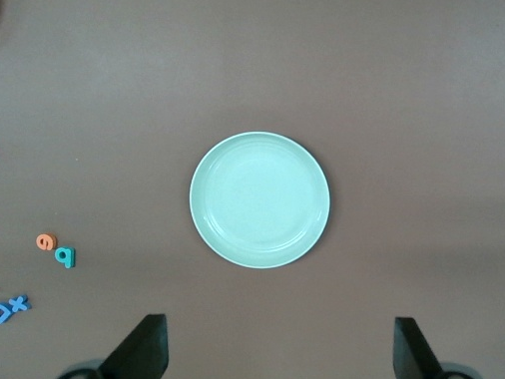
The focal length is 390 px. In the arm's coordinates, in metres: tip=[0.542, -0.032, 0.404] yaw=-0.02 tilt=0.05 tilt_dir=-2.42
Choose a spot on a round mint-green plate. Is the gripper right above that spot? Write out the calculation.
Round mint-green plate: pixel (259, 192)
Going straight down, the gripper lands at: (309, 186)
Gap right in the image ≈ -0.072 m
Gap up in the image ≈ -0.010 m
Image right, in the arm's axes = (cos(yaw), sin(yaw)) = (cos(-0.02), sin(-0.02)) = (1.000, -0.020)
Image up, in the arm's axes = (-sin(yaw), cos(yaw)) = (0.020, 1.000)
Move = gap right × image right + gap up × image up = -0.072 × (1.000, -0.020) + (-0.010) × (0.020, 1.000) = (-0.072, -0.009) m
New position = tip + move = (0.542, -0.032) + (-0.072, -0.009) = (0.470, -0.041) m
Distance to move = √((-0.072)² + (-0.009)²) = 0.073 m
Lined up (within 0.02 m)? 0.073 ≥ 0.02, so no
